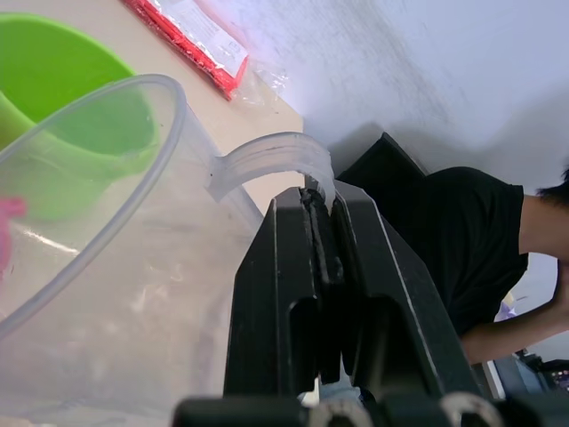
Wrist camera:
The vector from the spot at pixel [431, 122] to the person located at [484, 227] has a length of 0.248 m.
The estimated depth of the person located at [484, 227] from the camera is 0.706 m.
The scene depth at the spot at pixel [369, 20] is 0.594 m.
The distance from the camera to the spot at pixel [301, 224] is 0.067 m.
As for the spot at pixel [442, 32] and the spot at pixel [431, 122], the farther away is the spot at pixel [431, 122].
Relative to the camera, the spot at pixel [316, 55] sits at a depth of 0.635 m.
The z-distance from the camera to the spot at pixel [333, 70] is 0.658 m.
Seen from the camera, the spot at pixel [317, 226] lies at a depth of 0.070 m.
